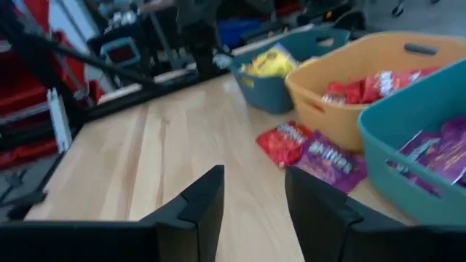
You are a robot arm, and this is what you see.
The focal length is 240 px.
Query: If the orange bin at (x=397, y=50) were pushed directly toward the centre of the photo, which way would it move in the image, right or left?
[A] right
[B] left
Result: B
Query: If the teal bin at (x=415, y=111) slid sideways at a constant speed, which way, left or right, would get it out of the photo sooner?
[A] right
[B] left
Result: A
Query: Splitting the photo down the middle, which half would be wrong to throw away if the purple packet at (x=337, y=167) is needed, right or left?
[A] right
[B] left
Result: A
